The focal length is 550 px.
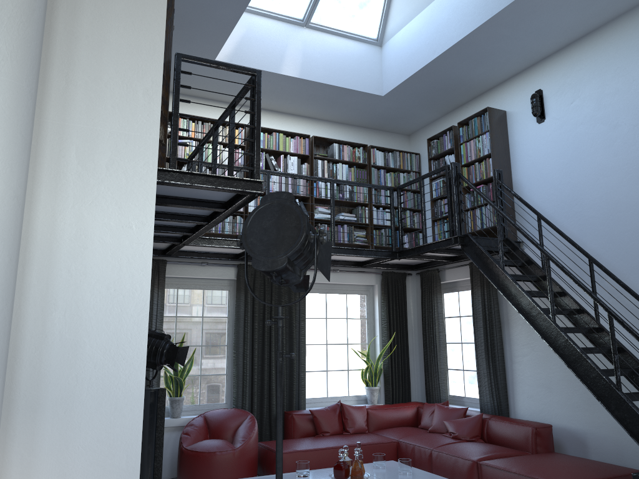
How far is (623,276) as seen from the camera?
16.9ft

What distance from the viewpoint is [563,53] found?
6.02 m

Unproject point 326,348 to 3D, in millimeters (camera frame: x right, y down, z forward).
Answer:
(96, 1754, 7363)

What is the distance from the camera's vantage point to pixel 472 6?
225 inches

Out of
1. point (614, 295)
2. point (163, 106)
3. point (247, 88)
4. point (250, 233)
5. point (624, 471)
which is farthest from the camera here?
point (614, 295)

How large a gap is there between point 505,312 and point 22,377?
567 centimetres

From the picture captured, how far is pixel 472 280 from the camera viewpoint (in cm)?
685

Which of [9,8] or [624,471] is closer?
[9,8]

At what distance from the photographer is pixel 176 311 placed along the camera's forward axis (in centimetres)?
660

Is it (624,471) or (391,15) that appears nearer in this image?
(624,471)

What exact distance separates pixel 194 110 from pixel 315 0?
203 cm

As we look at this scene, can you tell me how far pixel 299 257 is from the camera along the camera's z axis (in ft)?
7.95

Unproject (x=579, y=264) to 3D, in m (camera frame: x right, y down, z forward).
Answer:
(2.63, 0.48, 5.60)

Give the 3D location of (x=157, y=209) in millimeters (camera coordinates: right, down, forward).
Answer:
(-1329, -66, 4539)

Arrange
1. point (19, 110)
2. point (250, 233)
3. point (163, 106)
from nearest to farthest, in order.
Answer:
point (19, 110) → point (250, 233) → point (163, 106)

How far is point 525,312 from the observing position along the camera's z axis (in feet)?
16.7

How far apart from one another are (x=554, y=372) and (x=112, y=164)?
5.26 meters

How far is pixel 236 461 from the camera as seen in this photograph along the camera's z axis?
548 centimetres

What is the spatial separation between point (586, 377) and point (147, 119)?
403cm

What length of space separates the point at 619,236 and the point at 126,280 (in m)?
4.82

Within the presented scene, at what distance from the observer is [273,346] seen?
267 inches

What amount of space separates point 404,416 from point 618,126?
422 centimetres

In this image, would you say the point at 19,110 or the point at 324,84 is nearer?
the point at 19,110
